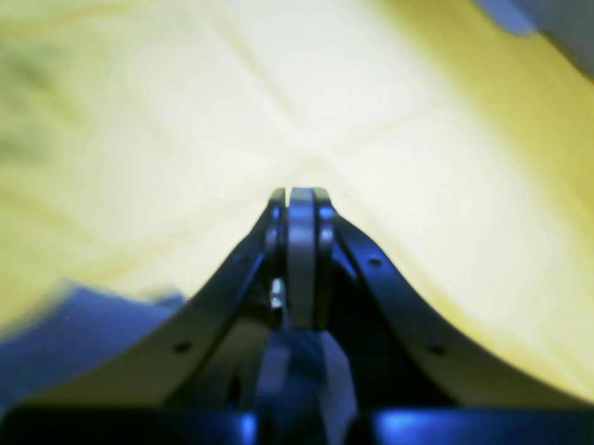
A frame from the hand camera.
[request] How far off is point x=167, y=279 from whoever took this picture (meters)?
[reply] The depth of point x=167, y=279 is 0.227 meters.
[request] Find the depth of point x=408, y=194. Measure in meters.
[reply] Point x=408, y=194 has a depth from the camera of 0.298 meters.
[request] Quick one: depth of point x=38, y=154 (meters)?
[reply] The distance between the lens and point x=38, y=154 is 0.239 meters.
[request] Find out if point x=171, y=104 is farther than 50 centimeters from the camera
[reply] No.
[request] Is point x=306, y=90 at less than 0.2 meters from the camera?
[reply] No.
